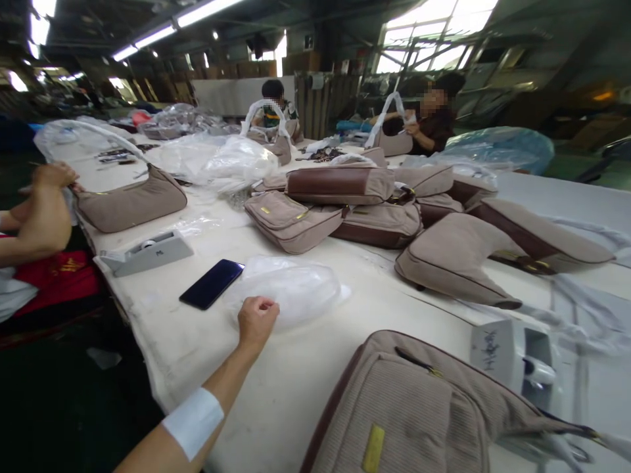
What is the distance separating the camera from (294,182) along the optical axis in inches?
25.44

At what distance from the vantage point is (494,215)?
72.4 cm

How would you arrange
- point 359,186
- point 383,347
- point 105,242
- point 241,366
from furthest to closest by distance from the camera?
point 105,242, point 359,186, point 383,347, point 241,366

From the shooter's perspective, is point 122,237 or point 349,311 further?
point 122,237

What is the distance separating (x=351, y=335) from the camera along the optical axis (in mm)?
435

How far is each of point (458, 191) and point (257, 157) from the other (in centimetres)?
77.2

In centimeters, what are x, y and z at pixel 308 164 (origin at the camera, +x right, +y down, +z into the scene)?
(-4.7, -60.3, 129.0)

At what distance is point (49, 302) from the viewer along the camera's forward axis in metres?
0.527

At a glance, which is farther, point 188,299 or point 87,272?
point 87,272

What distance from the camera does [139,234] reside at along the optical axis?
66.8 centimetres

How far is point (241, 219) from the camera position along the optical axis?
29.39 inches

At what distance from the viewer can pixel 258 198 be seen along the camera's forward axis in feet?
2.179

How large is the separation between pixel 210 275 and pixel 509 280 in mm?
818

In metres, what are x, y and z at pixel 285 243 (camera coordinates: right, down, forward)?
(-0.078, 0.023, 0.529)

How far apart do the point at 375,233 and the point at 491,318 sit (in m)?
0.344

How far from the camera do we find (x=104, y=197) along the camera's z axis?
0.601 meters

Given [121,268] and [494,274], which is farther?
[494,274]

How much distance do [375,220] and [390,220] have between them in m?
0.040

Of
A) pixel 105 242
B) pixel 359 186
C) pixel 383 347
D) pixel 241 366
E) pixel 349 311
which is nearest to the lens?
pixel 241 366

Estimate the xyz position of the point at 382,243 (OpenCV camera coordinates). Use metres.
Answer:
(0.194, 0.027, 0.642)

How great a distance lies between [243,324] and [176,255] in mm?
379

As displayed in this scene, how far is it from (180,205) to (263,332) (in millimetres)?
744

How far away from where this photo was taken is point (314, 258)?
0.590m
